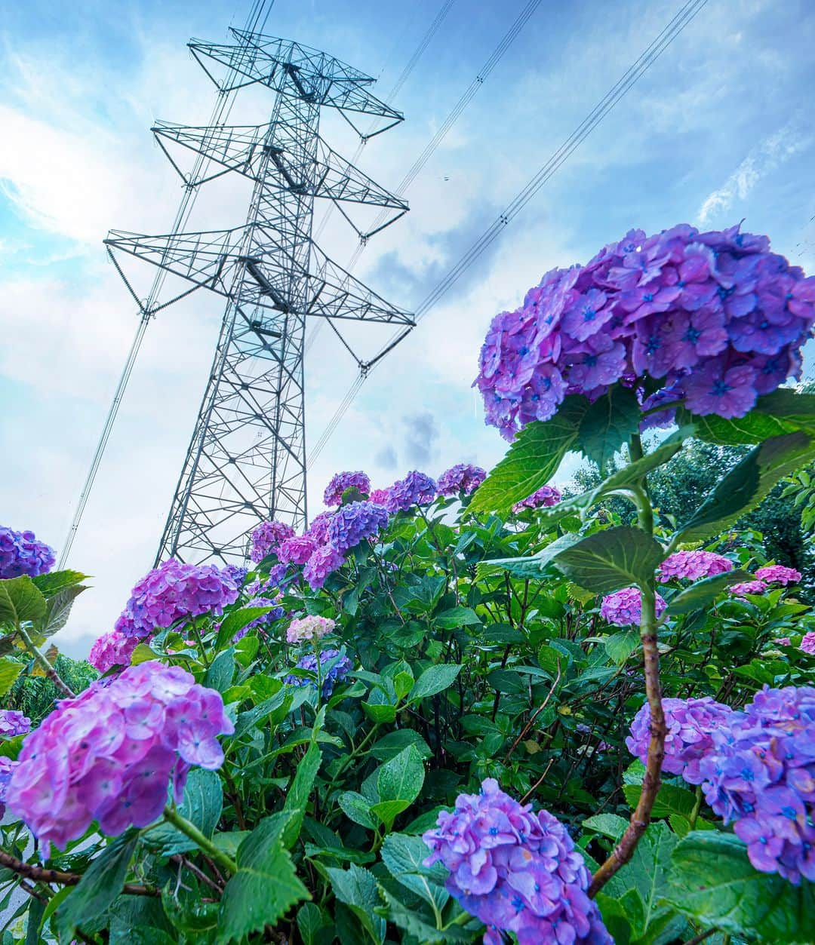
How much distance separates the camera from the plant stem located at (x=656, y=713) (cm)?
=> Around 40.2 cm.
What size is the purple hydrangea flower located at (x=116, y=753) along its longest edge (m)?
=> Around 0.132 m.
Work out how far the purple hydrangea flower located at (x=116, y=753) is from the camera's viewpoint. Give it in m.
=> Around 0.355 m.
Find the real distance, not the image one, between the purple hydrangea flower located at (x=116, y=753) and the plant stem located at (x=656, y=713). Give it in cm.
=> Around 31.6 cm.
